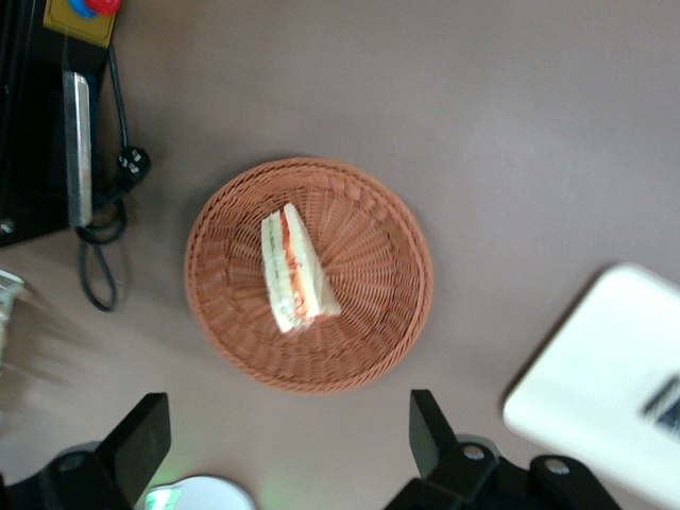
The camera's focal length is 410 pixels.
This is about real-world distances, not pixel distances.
| the spot at (555, 96) → the spot at (227, 150) length | 38.3 cm |
| depth at the spot at (638, 77) | 44.9 cm |
| camera depth of the spot at (555, 96) | 45.9 cm |
